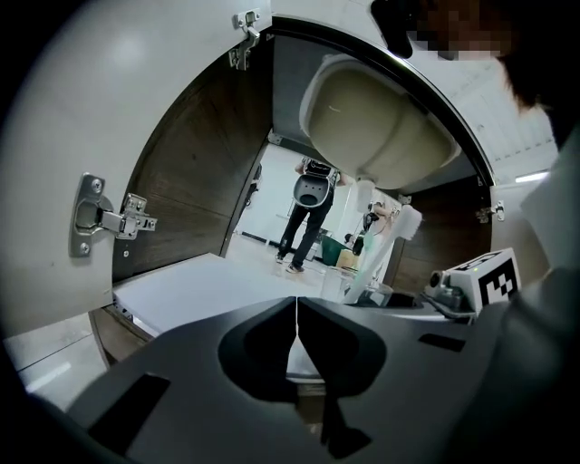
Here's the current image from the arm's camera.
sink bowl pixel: (381, 127)
